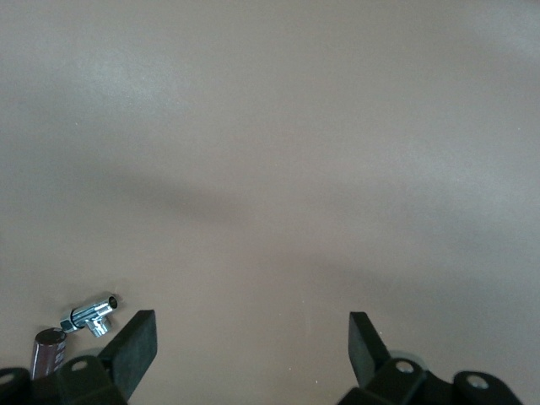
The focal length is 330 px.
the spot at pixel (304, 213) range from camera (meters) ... 0.346
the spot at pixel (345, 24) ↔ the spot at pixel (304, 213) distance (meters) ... 0.189
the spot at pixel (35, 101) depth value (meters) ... 0.329
